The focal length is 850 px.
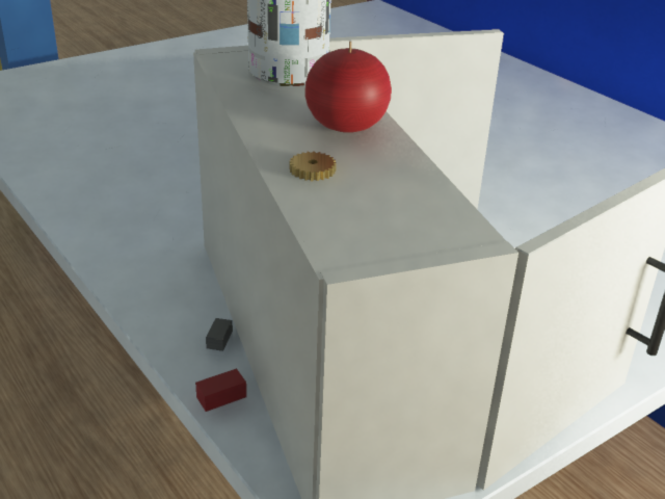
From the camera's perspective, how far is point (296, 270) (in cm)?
68.1

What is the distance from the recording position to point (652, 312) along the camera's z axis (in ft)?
3.460

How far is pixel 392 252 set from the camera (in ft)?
2.147

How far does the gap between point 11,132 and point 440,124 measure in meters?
0.728

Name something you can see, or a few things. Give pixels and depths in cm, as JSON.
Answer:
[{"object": "gear", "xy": [313, 165], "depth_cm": 75.2}, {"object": "block", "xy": [220, 390], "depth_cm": 87.9}]

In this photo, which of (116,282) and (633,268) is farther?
(116,282)

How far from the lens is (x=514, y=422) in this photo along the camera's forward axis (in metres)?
0.783

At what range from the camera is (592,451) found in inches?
66.87

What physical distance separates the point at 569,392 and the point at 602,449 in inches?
37.46

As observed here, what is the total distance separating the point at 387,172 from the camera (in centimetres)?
76.4

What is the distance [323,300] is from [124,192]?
70.7 centimetres

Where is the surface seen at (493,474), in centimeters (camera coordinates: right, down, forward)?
(15.1, 21.2, 80.2)

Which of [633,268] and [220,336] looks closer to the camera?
[633,268]

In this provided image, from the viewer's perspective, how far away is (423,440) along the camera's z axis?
0.742 meters

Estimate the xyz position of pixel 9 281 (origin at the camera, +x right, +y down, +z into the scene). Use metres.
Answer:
(-0.801, 0.079, 2.113)

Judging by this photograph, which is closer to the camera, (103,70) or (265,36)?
(265,36)

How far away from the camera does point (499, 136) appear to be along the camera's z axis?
57.67 inches

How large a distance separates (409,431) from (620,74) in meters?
1.094
